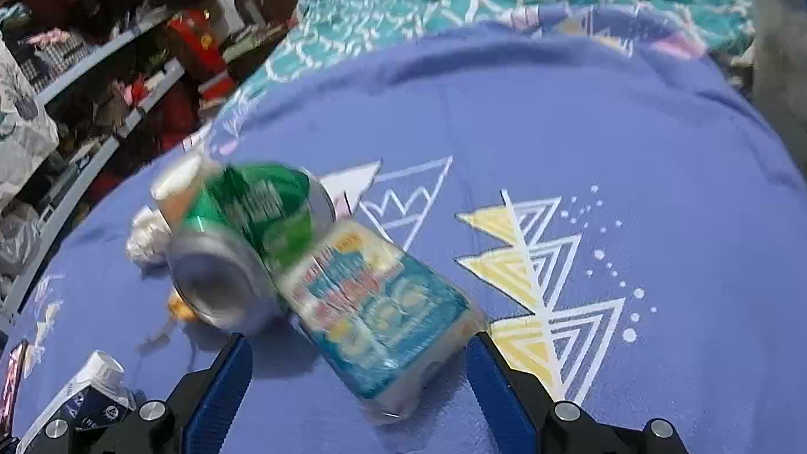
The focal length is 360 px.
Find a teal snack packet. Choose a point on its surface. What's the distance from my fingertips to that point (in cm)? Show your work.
Where the fingertips would meet: at (361, 354), depth: about 12.9 cm
Teal snack packet: at (387, 315), depth: about 15.4 cm
Forward = object depth - fingertip depth = 15.4 - 12.9 = 2.5 cm
Right of the fingertips: about 1.1 cm
Down from the fingertips: about -1.0 cm
Total distance = sqrt(forward^2 + right^2 + down^2) = sqrt(2.5^2 + 1.1^2 + (-1.0)^2) = 2.9 cm
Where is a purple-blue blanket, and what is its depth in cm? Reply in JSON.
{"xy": [620, 123], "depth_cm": 21.7}
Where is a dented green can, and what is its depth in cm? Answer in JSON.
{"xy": [242, 245], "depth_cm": 17.6}
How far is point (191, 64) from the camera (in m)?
1.618
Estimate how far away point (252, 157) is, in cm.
41.4
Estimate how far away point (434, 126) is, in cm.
30.9
